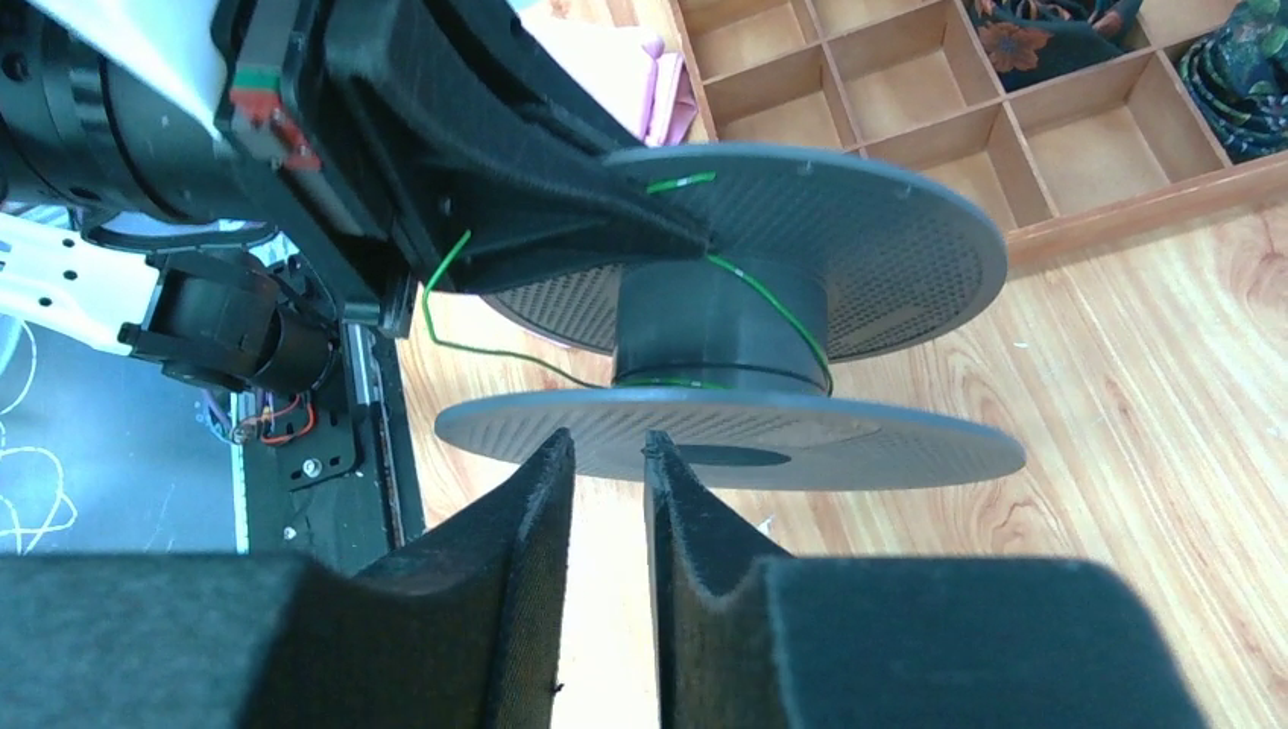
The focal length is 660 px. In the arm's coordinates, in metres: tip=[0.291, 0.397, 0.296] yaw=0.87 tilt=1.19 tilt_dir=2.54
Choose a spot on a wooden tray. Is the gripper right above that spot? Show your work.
Wooden tray: at (1088, 158)
Going straight down, the gripper lands at: (741, 526)
Error right in the image ~ 0.229 m
Error up in the image ~ 0.220 m
Image right, in the arm's axes = (cos(yaw), sin(yaw)) = (cos(0.87), sin(0.87)) = (0.645, 0.764)
Image up, in the arm's axes = (-sin(yaw), cos(yaw)) = (-0.764, 0.645)
Move = error right * image right + error up * image up = 0.229 * (0.645, 0.764) + 0.220 * (-0.764, 0.645) = (-0.020, 0.317) m
New position = tip + move = (0.291, 0.397) + (-0.020, 0.317) = (0.271, 0.714) m
Distance to move = sqrt((-0.020)**2 + 0.317**2) = 0.318 m
Lined up (within 0.02 m)? 0.318 >= 0.02, so no
